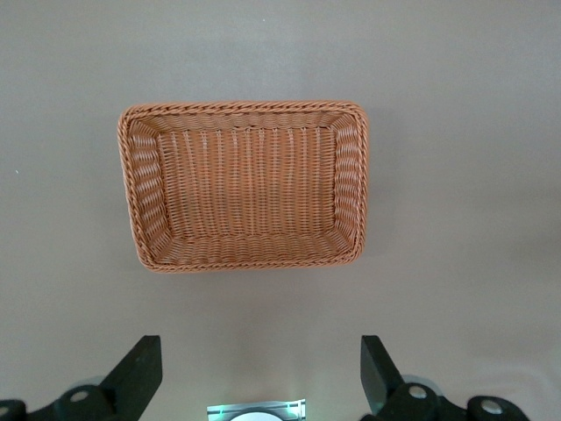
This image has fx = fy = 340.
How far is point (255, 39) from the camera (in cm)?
48.8
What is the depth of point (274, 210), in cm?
55.6
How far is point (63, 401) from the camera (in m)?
0.10
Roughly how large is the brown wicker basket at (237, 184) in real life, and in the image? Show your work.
Real span ≈ 33.9 cm
Edge pixels: (126, 189), (366, 182)
Span in the image = √((366 − 126)² + (189 − 182)²) = 240 px
